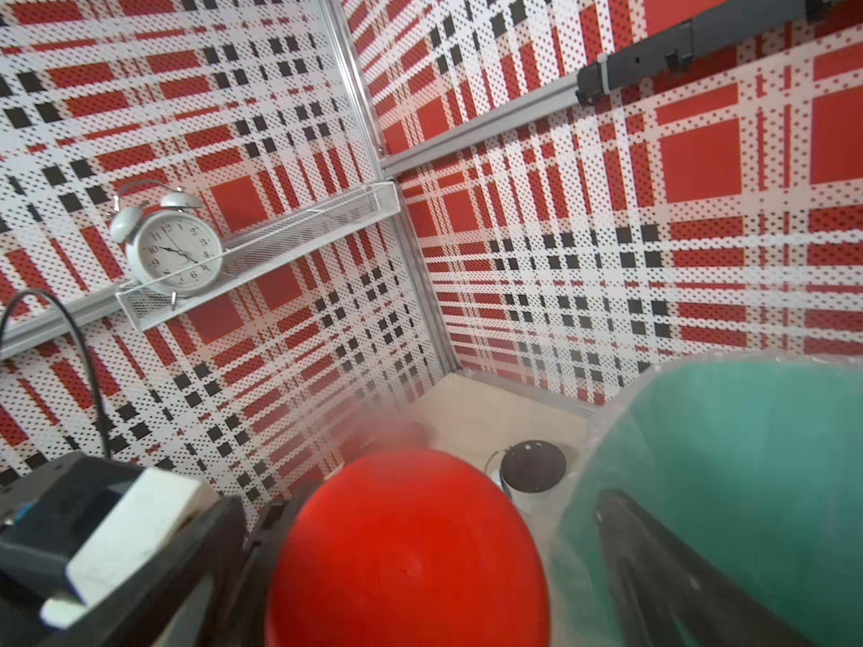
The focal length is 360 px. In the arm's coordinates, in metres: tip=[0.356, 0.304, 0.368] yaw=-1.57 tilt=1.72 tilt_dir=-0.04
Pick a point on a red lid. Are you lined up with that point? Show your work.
Red lid: pixel (408, 562)
Spot straight below the gripper: (418, 525)
Error right in the image ≈ -0.001 m
Error up in the image ≈ -0.015 m
Image right, in the arm's axes = (cos(yaw), sin(yaw)) = (cos(-1.57), sin(-1.57)) = (0.001, -1.000)
Image up, in the arm's axes = (-sin(yaw), cos(yaw)) = (1.000, 0.001)
Move = error right × image right + error up × image up = -0.001 × (0.001, -1.000) + (-0.015) × (1.000, 0.001) = (-0.015, 0.001) m
New position = tip + move = (0.356, 0.304) + (-0.015, 0.001) = (0.341, 0.305) m
Length of the move = √((-0.015)² + 0.001²) = 0.015 m
Lined up (within 0.02 m)? 0.015 < 0.02, so yes
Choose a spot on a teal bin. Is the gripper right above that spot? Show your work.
Teal bin: pixel (771, 454)
Spot straight below the gripper: (418, 525)
Error right in the image ≈ 0.197 m
Error up in the image ≈ 0.129 m
Image right, in the arm's axes = (cos(yaw), sin(yaw)) = (cos(-1.57), sin(-1.57)) = (0.001, -1.000)
Image up, in the arm's axes = (-sin(yaw), cos(yaw)) = (1.000, 0.001)
Move = error right × image right + error up × image up = 0.197 × (0.001, -1.000) + 0.129 × (1.000, 0.001) = (0.129, -0.197) m
New position = tip + move = (0.356, 0.304) + (0.129, -0.197) = (0.485, 0.107) m
Length of the move = √(0.129² + (-0.197)²) = 0.235 m
Lined up (within 0.02 m)? 0.235 ≥ 0.02, so no
